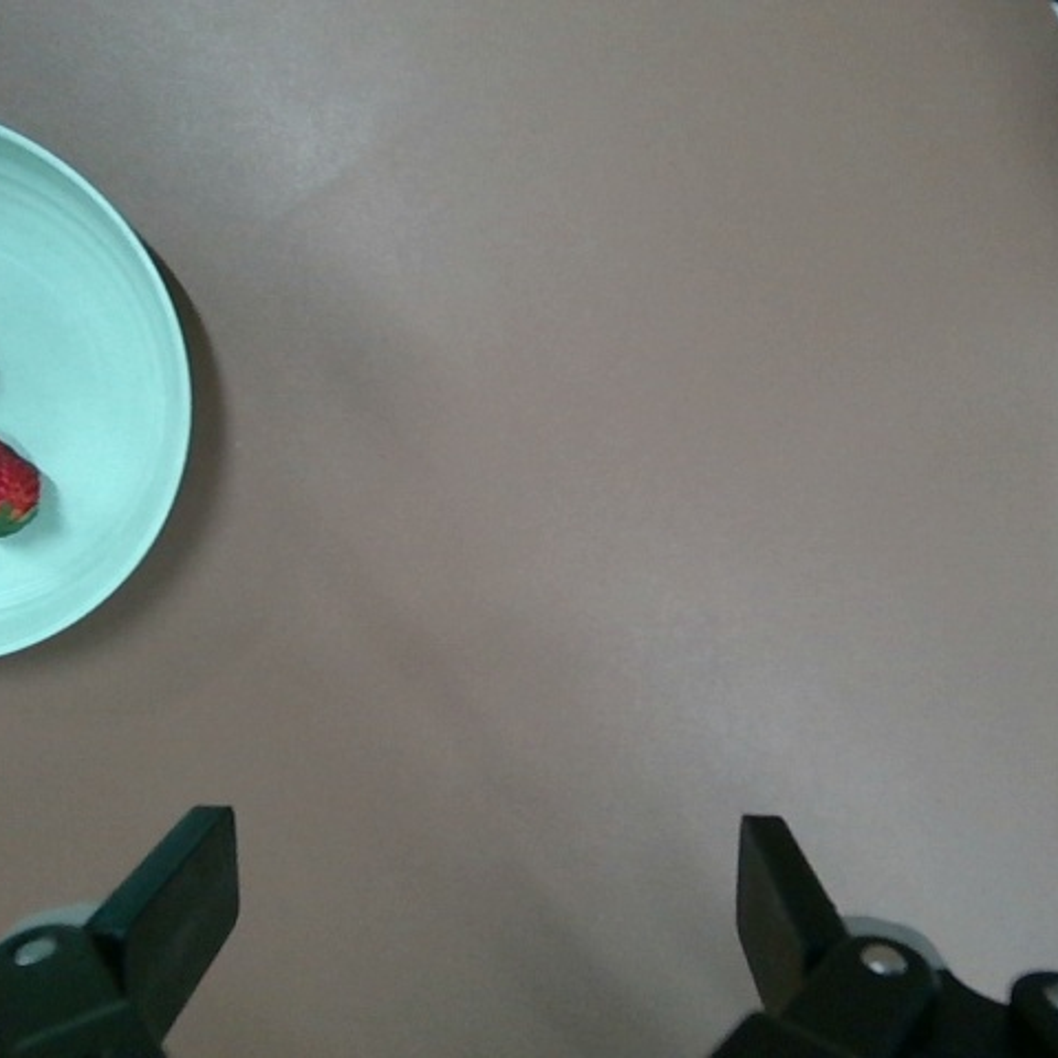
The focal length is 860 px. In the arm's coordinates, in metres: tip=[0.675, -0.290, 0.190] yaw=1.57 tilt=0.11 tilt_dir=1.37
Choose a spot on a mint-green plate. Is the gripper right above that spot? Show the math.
Mint-green plate: at (109, 285)
Where the gripper would land: (470, 640)
Error right in the image ≈ -0.132 m
Error up in the image ≈ 0.142 m
Image right, in the arm's axes = (cos(yaw), sin(yaw)) = (cos(1.57), sin(1.57)) = (0.001, 1.000)
Image up, in the arm's axes = (-sin(yaw), cos(yaw)) = (-1.000, 0.001)
Move = error right × image right + error up × image up = -0.132 × (0.001, 1.000) + 0.142 × (-1.000, 0.001) = (-0.142, -0.132) m
New position = tip + move = (0.675, -0.290) + (-0.142, -0.132) = (0.533, -0.422) m
Length of the move = √((-0.142)² + (-0.132)²) = 0.194 m
Lined up (within 0.02 m)? 0.194 ≥ 0.02, so no
